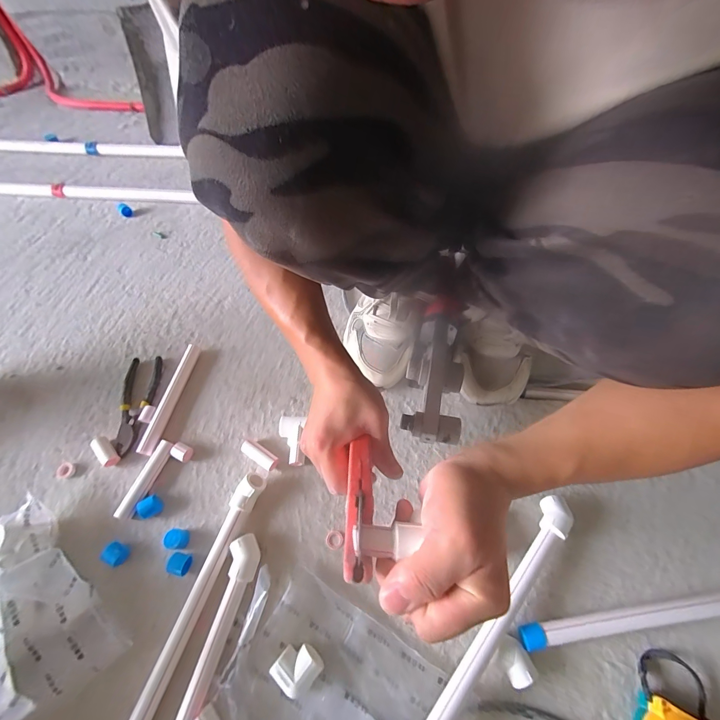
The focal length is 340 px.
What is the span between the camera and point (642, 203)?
12.8 centimetres

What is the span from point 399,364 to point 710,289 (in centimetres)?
39.7

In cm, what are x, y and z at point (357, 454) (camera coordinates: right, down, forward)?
(-0.2, 8.5, 30.6)

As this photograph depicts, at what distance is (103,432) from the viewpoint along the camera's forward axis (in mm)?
505

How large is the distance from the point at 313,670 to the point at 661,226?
459 mm

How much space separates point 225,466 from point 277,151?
0.438 meters

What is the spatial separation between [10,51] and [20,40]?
48mm

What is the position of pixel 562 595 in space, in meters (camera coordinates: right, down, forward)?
(0.233, 0.270, 0.393)

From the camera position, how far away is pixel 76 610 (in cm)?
37.2

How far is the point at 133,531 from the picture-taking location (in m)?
0.439

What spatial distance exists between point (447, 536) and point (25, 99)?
5.377ft

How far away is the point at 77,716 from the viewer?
1.159ft

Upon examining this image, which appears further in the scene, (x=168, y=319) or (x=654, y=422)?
(x=168, y=319)

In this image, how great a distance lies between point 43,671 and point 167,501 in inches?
7.04

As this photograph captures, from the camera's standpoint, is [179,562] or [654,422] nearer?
[654,422]

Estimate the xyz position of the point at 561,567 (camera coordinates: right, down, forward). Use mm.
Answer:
(239, 247, 407)

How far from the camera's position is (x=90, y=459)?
1.596 feet

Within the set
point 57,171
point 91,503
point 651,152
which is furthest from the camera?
point 57,171

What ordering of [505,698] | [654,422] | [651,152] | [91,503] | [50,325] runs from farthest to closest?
[50,325], [91,503], [505,698], [654,422], [651,152]

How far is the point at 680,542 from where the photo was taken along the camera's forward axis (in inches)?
16.66

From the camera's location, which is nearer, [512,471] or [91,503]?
[512,471]

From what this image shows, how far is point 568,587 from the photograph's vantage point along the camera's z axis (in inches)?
15.69

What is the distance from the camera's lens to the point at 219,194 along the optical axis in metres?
0.171
